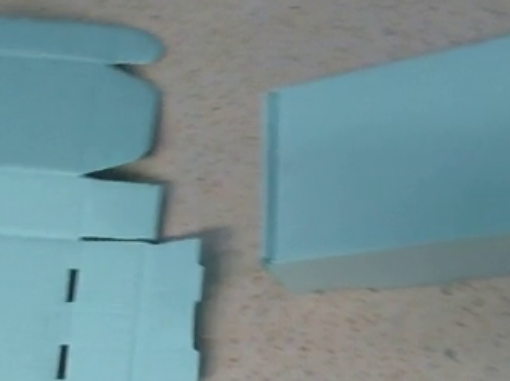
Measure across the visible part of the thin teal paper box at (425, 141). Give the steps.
True size ≈ 11.0 cm
Edges: (409, 60), (453, 281)
Size in the image = sqrt((453 - 409)^2 + (281 - 60)^2) = 225 px
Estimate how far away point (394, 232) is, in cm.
28.1
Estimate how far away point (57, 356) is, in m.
0.36
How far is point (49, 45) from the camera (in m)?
0.44
